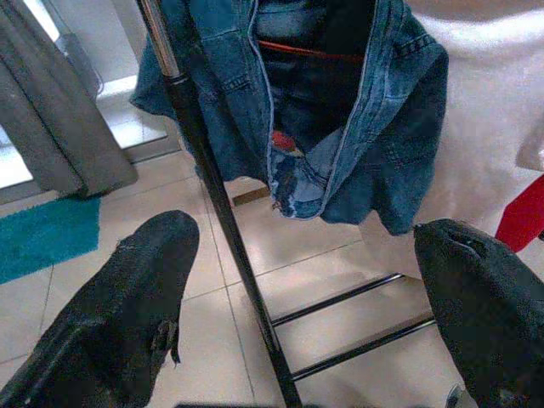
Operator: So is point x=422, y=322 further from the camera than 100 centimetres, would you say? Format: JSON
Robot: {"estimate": false}
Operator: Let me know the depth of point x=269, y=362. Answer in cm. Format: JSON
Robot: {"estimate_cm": 83.0}
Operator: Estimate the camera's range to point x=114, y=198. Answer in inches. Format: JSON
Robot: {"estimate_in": 49.1}
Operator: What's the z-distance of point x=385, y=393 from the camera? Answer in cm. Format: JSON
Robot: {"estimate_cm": 75.6}
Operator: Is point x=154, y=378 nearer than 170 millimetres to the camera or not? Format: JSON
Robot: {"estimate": true}
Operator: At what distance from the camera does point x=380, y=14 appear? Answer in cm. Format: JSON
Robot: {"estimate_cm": 27.5}
